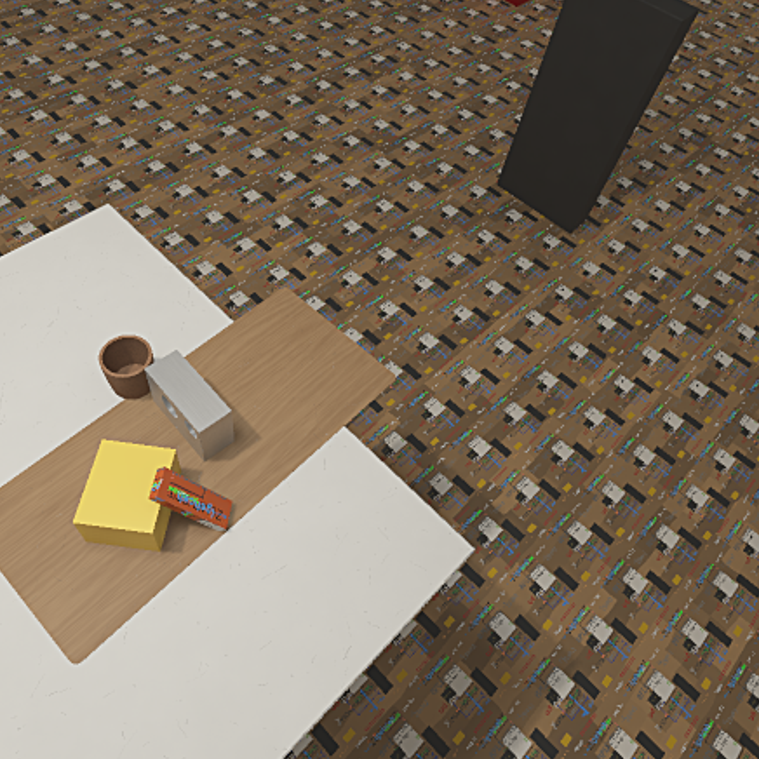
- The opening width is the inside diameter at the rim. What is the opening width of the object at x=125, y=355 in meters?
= 0.066
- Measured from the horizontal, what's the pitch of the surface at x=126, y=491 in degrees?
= 0
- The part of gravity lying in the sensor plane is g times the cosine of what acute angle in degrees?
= 56
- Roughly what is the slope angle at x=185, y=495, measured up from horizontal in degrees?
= 45
